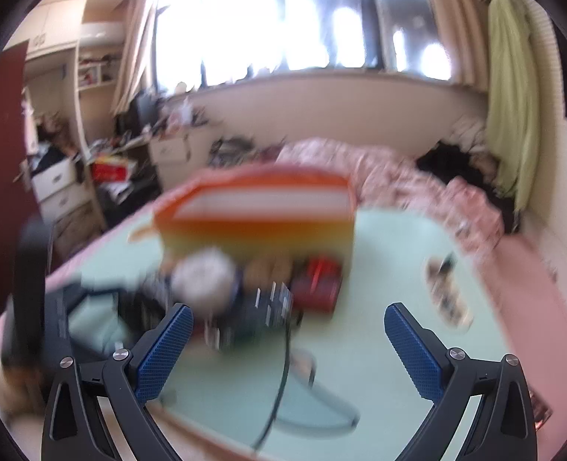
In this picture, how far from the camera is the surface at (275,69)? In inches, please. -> It's roughly 50.4 in from the lens.
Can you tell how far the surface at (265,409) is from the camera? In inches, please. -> 4.6 in.
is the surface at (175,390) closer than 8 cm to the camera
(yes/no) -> no
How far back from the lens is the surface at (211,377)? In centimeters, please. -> Approximately 13.8 cm.
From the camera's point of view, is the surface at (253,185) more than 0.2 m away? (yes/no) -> yes
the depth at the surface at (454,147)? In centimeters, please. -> The surface at (454,147) sits about 88.0 cm away.
